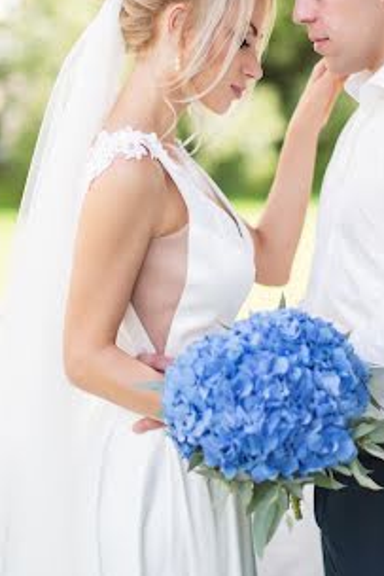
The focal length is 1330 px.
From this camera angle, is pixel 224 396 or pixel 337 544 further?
pixel 337 544

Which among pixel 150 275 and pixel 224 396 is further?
pixel 150 275

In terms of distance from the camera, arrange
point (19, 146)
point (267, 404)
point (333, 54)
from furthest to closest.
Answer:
point (19, 146) → point (333, 54) → point (267, 404)

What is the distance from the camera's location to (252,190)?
74.9 ft

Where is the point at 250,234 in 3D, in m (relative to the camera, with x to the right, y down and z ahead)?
(0.17, -0.15, 3.80)

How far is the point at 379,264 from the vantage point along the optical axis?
10.0 ft

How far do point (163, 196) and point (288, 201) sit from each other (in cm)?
78

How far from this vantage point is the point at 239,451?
2.72m

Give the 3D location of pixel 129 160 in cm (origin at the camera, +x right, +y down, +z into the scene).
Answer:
(-15, -30, 314)

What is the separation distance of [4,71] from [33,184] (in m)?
19.4

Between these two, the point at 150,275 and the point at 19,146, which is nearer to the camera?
the point at 150,275

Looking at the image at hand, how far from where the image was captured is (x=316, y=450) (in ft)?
8.86

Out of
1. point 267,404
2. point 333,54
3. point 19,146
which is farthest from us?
point 19,146

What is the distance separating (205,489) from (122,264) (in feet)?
2.01

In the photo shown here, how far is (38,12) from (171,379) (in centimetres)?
1880

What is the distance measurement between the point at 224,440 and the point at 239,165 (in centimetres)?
1914

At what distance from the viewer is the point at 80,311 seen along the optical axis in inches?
122

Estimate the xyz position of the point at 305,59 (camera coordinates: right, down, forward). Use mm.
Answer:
(1930, -3878, 22407)

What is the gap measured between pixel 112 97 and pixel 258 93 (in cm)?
1826

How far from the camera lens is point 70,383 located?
336 cm

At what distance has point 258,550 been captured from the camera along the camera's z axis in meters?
2.83

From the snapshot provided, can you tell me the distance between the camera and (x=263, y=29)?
135 inches

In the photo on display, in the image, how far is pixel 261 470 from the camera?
2.72m
